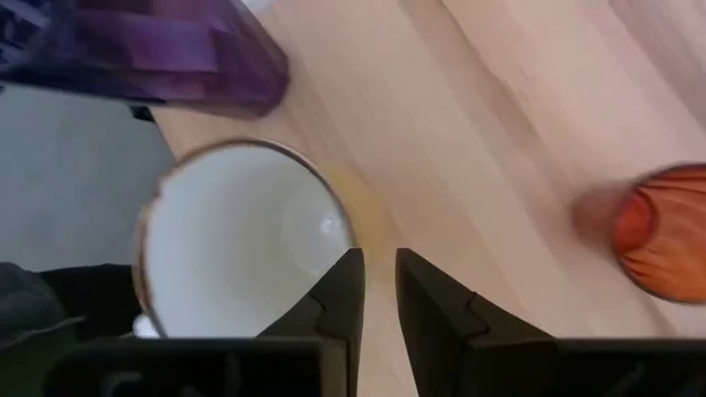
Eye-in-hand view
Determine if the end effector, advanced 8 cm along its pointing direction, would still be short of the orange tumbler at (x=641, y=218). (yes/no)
Yes.
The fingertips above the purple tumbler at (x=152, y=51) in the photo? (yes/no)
No.
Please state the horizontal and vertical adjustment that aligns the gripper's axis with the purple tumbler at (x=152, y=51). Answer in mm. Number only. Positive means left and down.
98, -63
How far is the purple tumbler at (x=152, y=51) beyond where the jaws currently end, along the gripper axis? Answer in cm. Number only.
7.2
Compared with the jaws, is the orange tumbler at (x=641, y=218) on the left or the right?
right
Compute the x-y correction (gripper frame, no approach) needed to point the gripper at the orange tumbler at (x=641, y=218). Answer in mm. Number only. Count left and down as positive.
-244, 67
